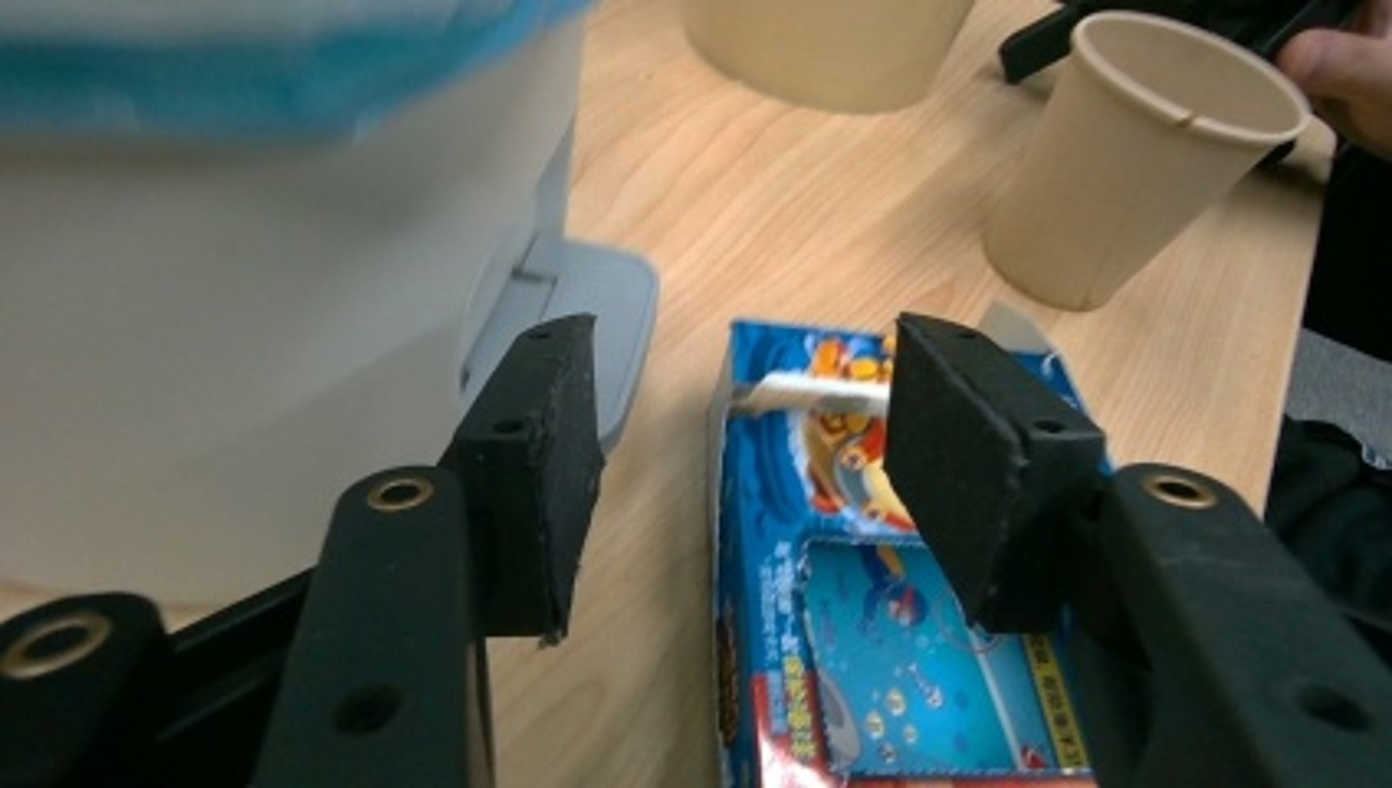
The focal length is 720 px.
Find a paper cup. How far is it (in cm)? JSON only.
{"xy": [842, 57], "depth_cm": 31.5}
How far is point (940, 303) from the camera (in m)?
0.263
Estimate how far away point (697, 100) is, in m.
0.323
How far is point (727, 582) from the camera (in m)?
0.153
